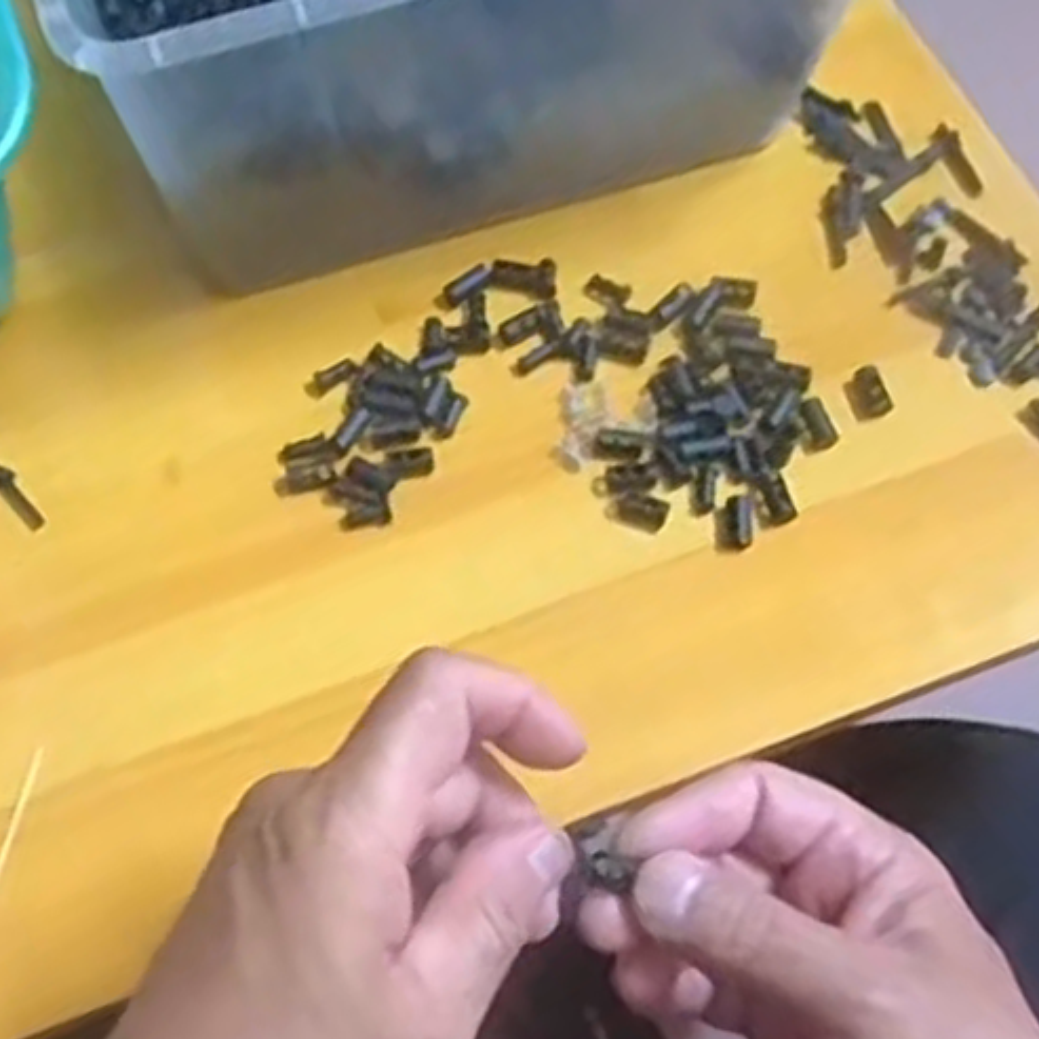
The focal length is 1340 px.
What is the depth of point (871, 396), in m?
0.491
